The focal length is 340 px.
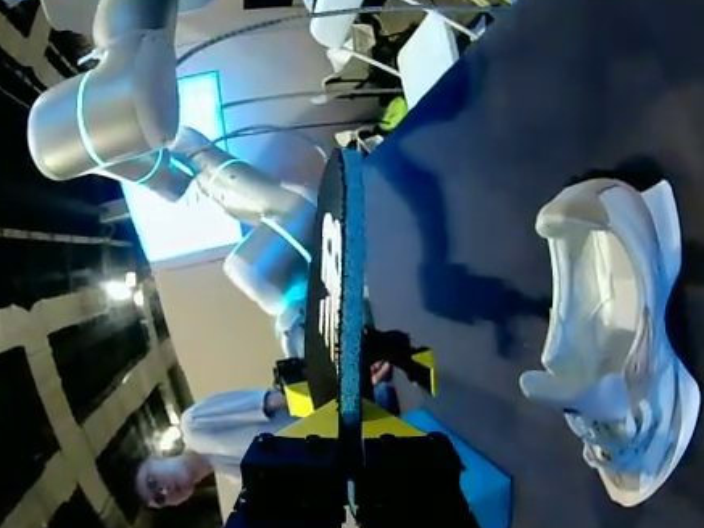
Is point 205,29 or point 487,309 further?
point 205,29

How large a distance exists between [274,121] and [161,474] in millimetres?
2004

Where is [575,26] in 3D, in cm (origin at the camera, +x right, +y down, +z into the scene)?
(20.9, -22.4, 20.7)

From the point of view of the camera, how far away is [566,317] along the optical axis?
22.2cm

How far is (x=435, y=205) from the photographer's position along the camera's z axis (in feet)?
1.865

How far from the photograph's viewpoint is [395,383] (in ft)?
3.178

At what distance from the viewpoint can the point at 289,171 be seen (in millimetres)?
2104

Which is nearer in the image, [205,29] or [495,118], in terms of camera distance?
[495,118]

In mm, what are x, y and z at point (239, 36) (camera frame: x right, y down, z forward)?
(-812, -1649, 1959)

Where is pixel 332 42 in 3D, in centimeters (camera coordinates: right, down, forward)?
(-7.8, -88.9, 115.8)

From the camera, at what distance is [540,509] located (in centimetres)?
35.0

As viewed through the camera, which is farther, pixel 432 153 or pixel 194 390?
pixel 194 390

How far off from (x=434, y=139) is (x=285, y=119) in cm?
177.9

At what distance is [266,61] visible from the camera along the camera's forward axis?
203.1 cm

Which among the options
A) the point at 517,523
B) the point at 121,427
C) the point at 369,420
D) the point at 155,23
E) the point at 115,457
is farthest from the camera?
the point at 121,427

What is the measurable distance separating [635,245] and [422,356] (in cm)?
20.5

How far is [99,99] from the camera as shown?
244mm

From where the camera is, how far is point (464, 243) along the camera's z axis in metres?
0.500

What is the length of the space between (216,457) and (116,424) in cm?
490.9

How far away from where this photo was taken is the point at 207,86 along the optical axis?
1429 mm

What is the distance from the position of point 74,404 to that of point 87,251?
2.420 m

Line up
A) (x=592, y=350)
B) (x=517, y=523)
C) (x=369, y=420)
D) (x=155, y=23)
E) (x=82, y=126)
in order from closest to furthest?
(x=369, y=420)
(x=592, y=350)
(x=82, y=126)
(x=155, y=23)
(x=517, y=523)

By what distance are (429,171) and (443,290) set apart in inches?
8.33
